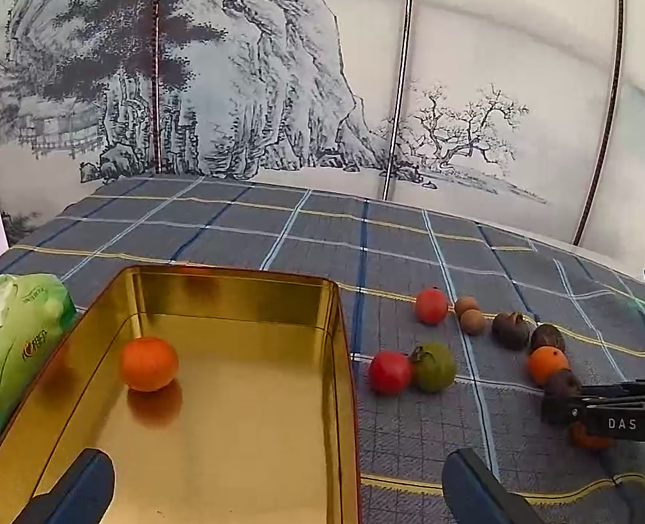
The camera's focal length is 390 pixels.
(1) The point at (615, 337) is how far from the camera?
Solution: 39.5 cm.
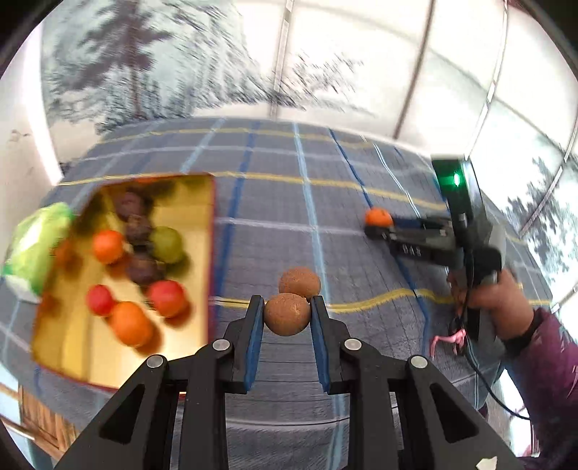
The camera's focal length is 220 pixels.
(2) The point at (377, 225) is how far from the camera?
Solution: 26.9 cm.
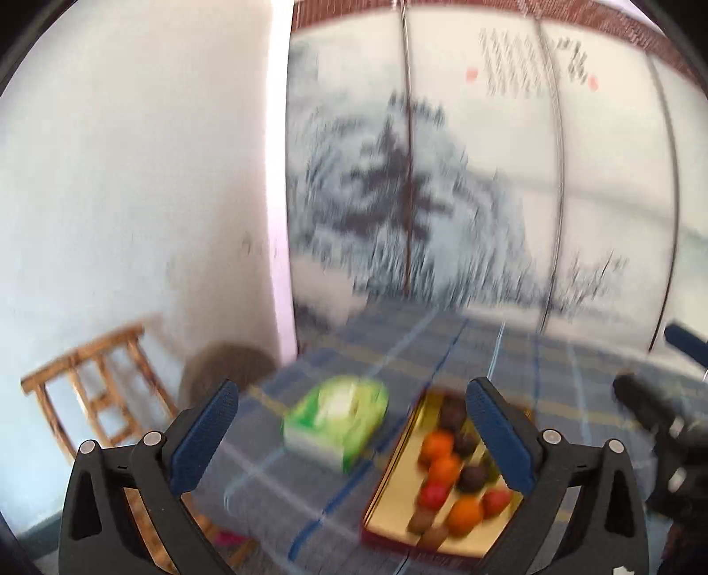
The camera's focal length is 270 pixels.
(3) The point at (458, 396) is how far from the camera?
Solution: 35.2 cm.
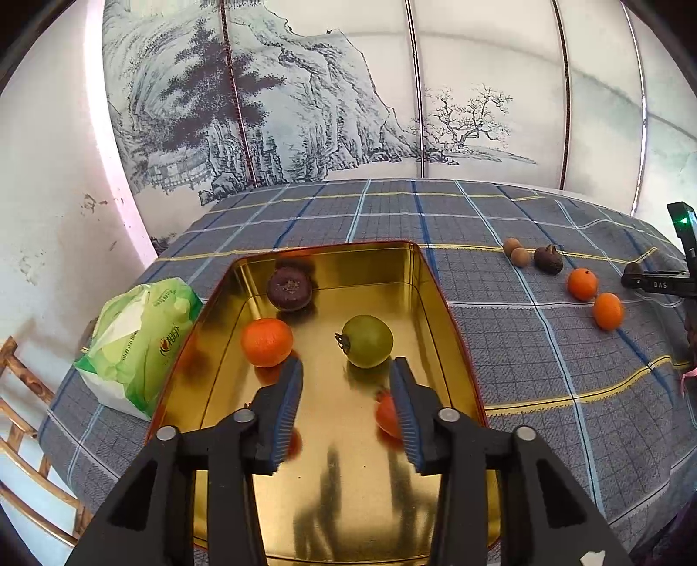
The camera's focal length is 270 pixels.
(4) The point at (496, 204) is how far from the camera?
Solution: 42.3 cm.
